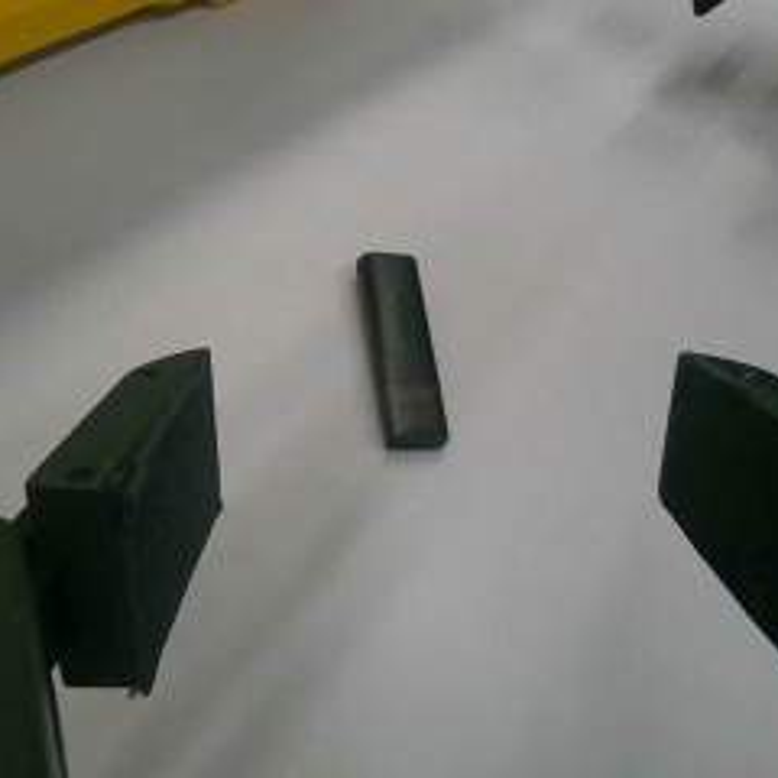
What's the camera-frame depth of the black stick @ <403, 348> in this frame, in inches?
7.5 in
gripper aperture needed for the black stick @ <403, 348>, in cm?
1.8 cm
